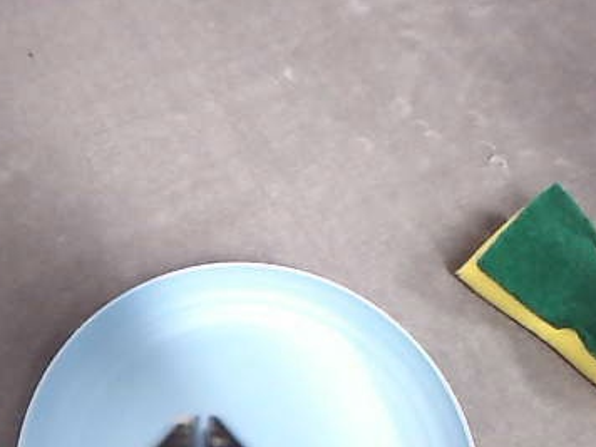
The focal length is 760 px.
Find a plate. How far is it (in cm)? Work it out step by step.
Location: (339, 404)
Opposite edges: (28, 406), (469, 432)
Apparent span = sqrt((469 - 28)^2 + (432 - 406)^2) = 442 px
Actual span ≈ 20.3 cm
Depth = focal length * actual span / apparent span = 760 * 20.3 / 442 = 34.9 cm
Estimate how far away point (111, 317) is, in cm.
36.3
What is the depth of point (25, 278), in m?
0.397
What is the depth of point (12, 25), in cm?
47.6
